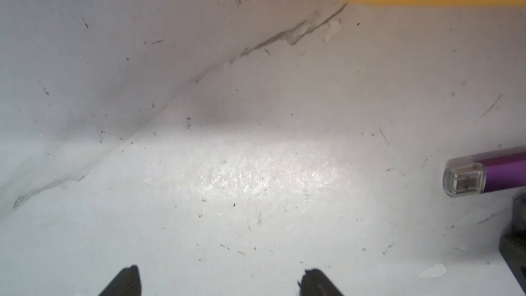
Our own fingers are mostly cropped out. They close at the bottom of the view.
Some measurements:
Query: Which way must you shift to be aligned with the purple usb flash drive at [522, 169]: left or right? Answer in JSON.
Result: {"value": "right"}
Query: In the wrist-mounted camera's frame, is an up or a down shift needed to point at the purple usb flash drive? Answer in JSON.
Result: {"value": "up"}
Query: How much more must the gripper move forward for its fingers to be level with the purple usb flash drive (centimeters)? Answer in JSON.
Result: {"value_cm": 5.4}
